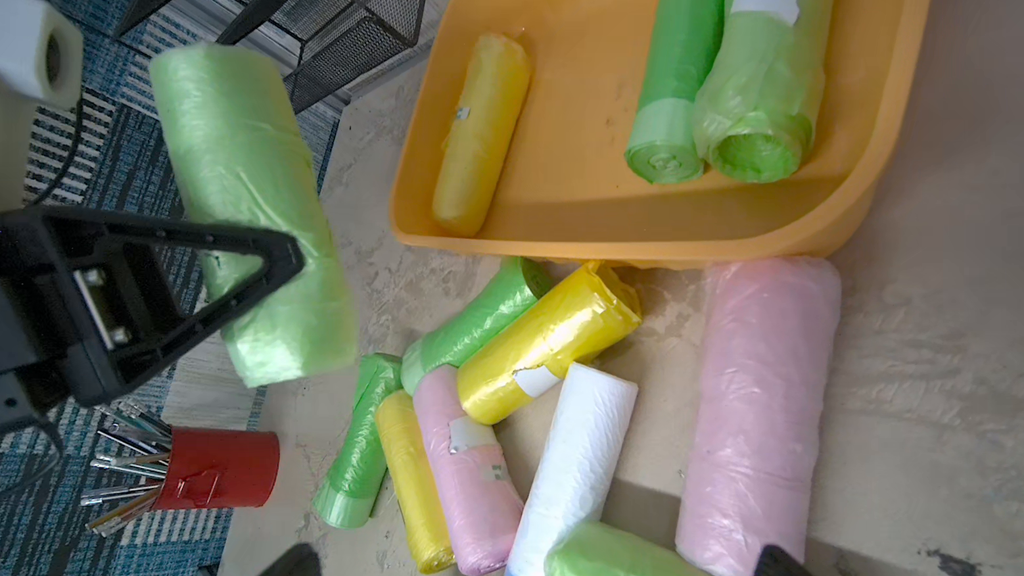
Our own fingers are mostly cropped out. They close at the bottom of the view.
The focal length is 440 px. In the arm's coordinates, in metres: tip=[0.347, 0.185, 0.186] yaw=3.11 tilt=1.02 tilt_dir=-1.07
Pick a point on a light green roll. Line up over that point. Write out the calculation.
Light green roll: at (519, 283)
Going straight down, the gripper lands at: (733, 542)
Offset right in the image ≈ -0.123 m
Offset up in the image ≈ 0.149 m
Image right, in the arm's axes = (cos(yaw), sin(yaw)) = (cos(3.11), sin(3.11)) = (-1.000, 0.032)
Image up, in the arm's axes = (-sin(yaw), cos(yaw)) = (-0.032, -1.000)
Move = offset right × image right + offset up × image up = -0.123 × (-1.000, 0.032) + 0.149 × (-0.032, -1.000) = (0.118, -0.153) m
Target = tip + move = (0.347, 0.185) + (0.118, -0.153) = (0.465, 0.032) m
Length of the move = √(0.118² + (-0.153)²) = 0.193 m
Already lined up (within 0.02 m)? 0.193 ≥ 0.02, so no
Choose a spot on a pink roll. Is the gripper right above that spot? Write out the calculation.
Pink roll: at (773, 315)
Going straight down, the gripper lands at: (733, 542)
Offset right in the image ≈ 0.032 m
Offset up in the image ≈ 0.087 m
Image right, in the arm's axes = (cos(yaw), sin(yaw)) = (cos(3.11), sin(3.11)) = (-1.000, 0.032)
Image up, in the arm's axes = (-sin(yaw), cos(yaw)) = (-0.032, -1.000)
Move = offset right × image right + offset up × image up = 0.032 × (-1.000, 0.032) + 0.087 × (-0.032, -1.000) = (-0.035, -0.086) m
Target = tip + move = (0.347, 0.185) + (-0.035, -0.086) = (0.312, 0.099) m
Length of the move = √((-0.035)² + (-0.086)²) = 0.093 m
Lined up (within 0.02 m)? 0.093 ≥ 0.02, so no
